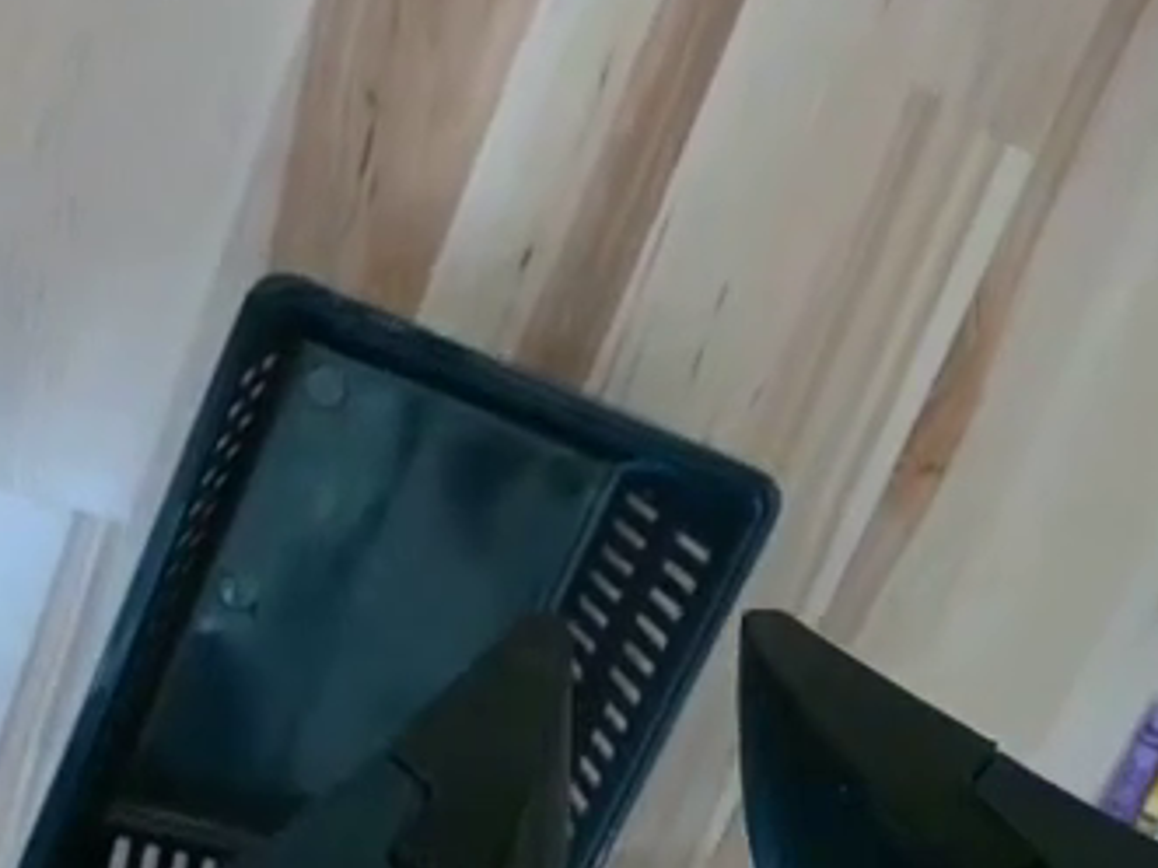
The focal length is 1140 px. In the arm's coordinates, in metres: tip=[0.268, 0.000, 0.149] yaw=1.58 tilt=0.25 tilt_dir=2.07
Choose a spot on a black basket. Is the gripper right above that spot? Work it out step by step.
Black basket: pixel (418, 498)
Going straight down, the gripper lands at: (451, 399)
Gap right in the image ~ -0.008 m
Gap up in the image ~ -0.023 m
Image right, in the arm's axes = (cos(yaw), sin(yaw)) = (cos(1.58), sin(1.58)) = (-0.009, 1.000)
Image up, in the arm's axes = (-sin(yaw), cos(yaw)) = (-1.000, -0.009)
Move = gap right * image right + gap up * image up = -0.008 * (-0.009, 1.000) + (-0.023) * (-1.000, -0.009) = (0.023, -0.008) m
Target = tip + move = (0.268, 0.000) + (0.023, -0.008) = (0.291, -0.008) m
Distance to move = sqrt(0.023**2 + (-0.008)**2) = 0.024 m
Lined up (within 0.02 m)? 0.024 >= 0.02, so no
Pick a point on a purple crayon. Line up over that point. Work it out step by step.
Purple crayon: pixel (1149, 757)
Going straight down, the gripper lands at: (451, 399)
Gap right in the image ~ 0.213 m
Gap up in the image ~ -0.121 m
Image right, in the arm's axes = (cos(yaw), sin(yaw)) = (cos(1.58), sin(1.58)) = (-0.009, 1.000)
Image up, in the arm's axes = (-sin(yaw), cos(yaw)) = (-1.000, -0.009)
Move = gap right * image right + gap up * image up = 0.213 * (-0.009, 1.000) + (-0.121) * (-1.000, -0.009) = (0.119, 0.214) m
Target = tip + move = (0.268, 0.000) + (0.119, 0.214) = (0.387, 0.214) m
Distance to move = sqrt(0.119**2 + 0.214**2) = 0.245 m
Lined up before moving (within 0.02 m)? 0.245 >= 0.02, so no
